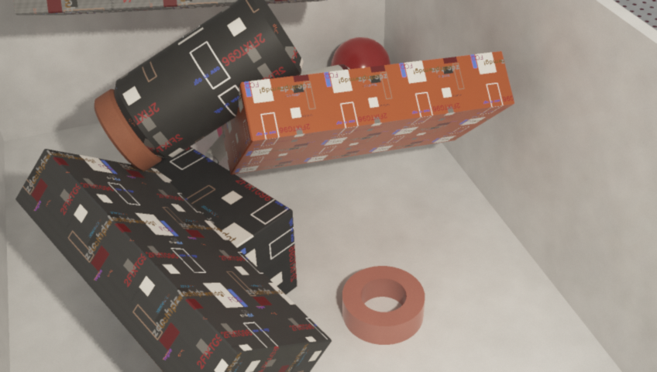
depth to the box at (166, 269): 41 centimetres.
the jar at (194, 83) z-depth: 48 centimetres.
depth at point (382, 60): 74 centimetres.
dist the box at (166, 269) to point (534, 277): 30 centimetres.
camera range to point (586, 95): 49 centimetres.
